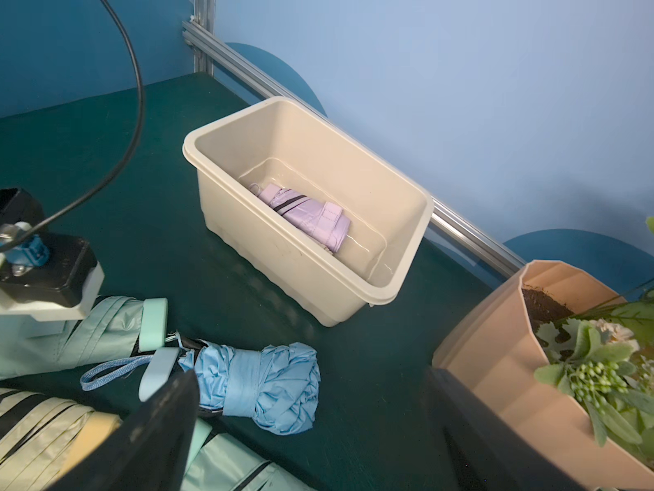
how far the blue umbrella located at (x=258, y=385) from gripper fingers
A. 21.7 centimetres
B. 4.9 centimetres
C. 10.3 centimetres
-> A
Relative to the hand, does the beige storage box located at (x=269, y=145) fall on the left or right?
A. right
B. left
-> B
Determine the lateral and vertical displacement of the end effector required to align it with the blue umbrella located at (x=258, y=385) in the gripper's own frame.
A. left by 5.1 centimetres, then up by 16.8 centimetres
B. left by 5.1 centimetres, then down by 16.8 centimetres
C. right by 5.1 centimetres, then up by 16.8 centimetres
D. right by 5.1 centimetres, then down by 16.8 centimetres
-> B
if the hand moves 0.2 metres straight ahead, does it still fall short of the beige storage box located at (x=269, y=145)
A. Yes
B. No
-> A
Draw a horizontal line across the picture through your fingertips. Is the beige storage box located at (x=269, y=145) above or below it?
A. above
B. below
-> A
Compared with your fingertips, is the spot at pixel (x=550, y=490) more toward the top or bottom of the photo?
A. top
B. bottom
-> B
